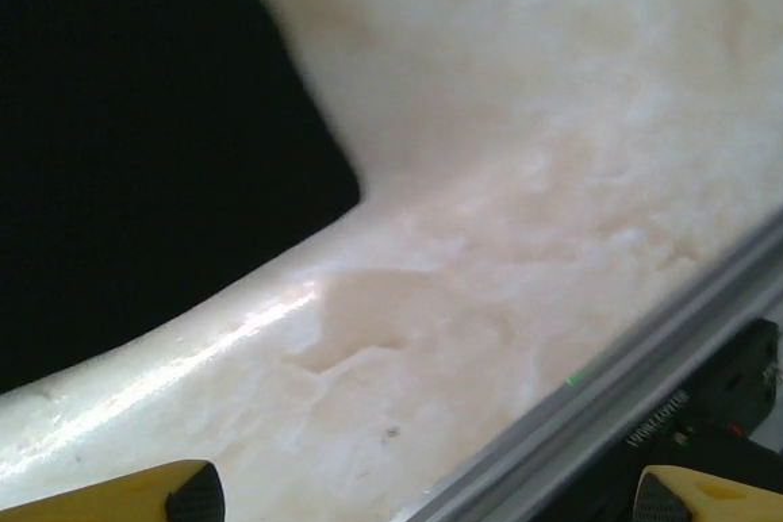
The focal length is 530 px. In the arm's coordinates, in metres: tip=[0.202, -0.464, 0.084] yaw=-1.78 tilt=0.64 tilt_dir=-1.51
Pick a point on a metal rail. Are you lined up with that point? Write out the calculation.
Metal rail: at (636, 373)
Where the gripper would land, going straight down: (291, 365)
Error right in the picture ≈ 0.173 m
Error up in the picture ≈ -0.050 m
Picture right, in the arm's axes = (cos(yaw), sin(yaw)) = (cos(-1.78), sin(-1.78)) = (-0.208, -0.978)
Picture up, in the arm's axes = (-sin(yaw), cos(yaw)) = (0.978, -0.208)
Move = error right × picture right + error up × picture up = 0.173 × (-0.208, -0.978) + (-0.050) × (0.978, -0.208) = (-0.085, -0.159) m
Goal = tip + move = (0.202, -0.464) + (-0.085, -0.159) = (0.117, -0.623) m
Distance to move = √((-0.085)² + (-0.159)²) = 0.180 m
Lined up (within 0.02 m)? 0.180 ≥ 0.02, so no
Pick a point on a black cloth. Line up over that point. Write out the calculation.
Black cloth: at (137, 156)
Where the gripper would land, going straight down: (291, 365)
Error right in the picture ≈ -0.030 m
Error up in the picture ≈ 0.056 m
Picture right, in the arm's axes = (cos(yaw), sin(yaw)) = (cos(-1.78), sin(-1.78)) = (-0.208, -0.978)
Picture up, in the arm's axes = (-sin(yaw), cos(yaw)) = (0.978, -0.208)
Move = error right × picture right + error up × picture up = -0.030 × (-0.208, -0.978) + 0.056 × (0.978, -0.208) = (0.061, 0.018) m
Goal = tip + move = (0.202, -0.464) + (0.061, 0.018) = (0.263, -0.446) m
Distance to move = √(0.061² + 0.018²) = 0.064 m
Lined up to begin with (within 0.02 m)? 0.064 ≥ 0.02, so no
